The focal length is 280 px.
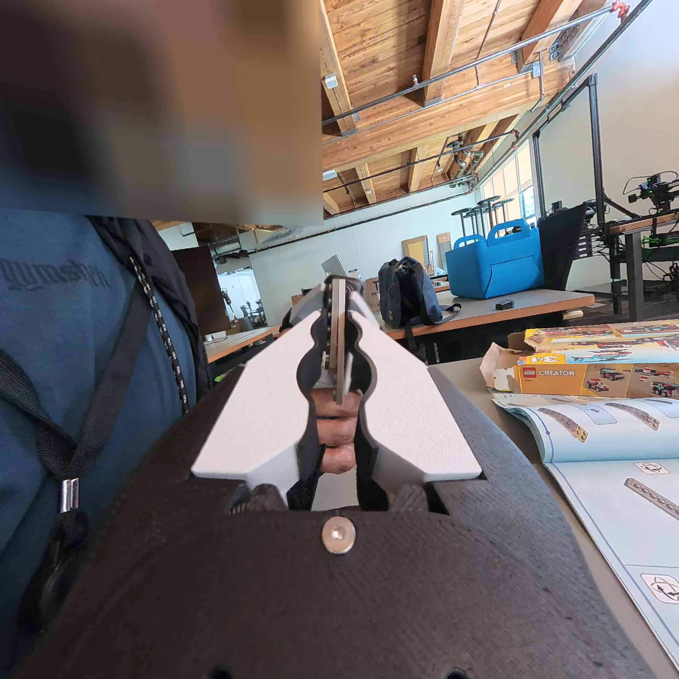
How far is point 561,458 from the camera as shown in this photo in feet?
0.877

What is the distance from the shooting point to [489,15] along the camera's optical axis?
310.5cm

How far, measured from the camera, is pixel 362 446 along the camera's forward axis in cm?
7.4

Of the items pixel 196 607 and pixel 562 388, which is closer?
pixel 196 607

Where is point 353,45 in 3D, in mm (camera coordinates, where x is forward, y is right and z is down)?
(3084, 147, -3179)

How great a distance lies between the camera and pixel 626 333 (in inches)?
16.53

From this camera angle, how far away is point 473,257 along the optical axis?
1335mm

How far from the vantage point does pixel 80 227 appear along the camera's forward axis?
0.218 metres

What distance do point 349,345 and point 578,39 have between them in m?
5.408

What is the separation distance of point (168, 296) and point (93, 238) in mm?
74

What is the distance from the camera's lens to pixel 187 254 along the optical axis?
2.273 m

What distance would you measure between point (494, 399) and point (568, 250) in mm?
1123

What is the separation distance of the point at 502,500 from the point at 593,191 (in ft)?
16.349

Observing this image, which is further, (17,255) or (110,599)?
(17,255)

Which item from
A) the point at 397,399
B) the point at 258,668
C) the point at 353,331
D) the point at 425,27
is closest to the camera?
the point at 258,668

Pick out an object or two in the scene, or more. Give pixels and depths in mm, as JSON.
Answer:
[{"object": "yellow lego box", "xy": [587, 375], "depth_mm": 363}]

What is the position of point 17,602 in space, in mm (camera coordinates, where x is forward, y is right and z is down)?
(124, -140, 115)

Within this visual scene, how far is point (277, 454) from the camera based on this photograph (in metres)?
0.067
